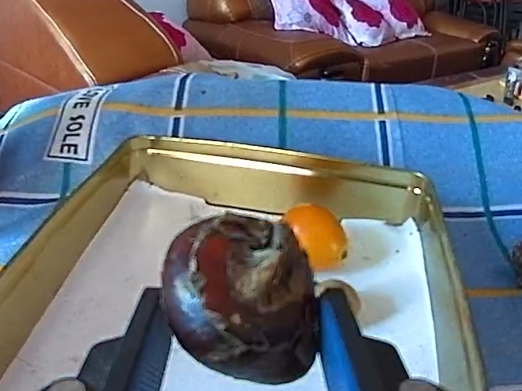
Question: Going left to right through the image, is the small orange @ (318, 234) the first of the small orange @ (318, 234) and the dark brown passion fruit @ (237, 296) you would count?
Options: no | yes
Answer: no

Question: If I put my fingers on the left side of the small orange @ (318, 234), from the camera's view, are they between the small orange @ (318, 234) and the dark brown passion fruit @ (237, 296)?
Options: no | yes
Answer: yes

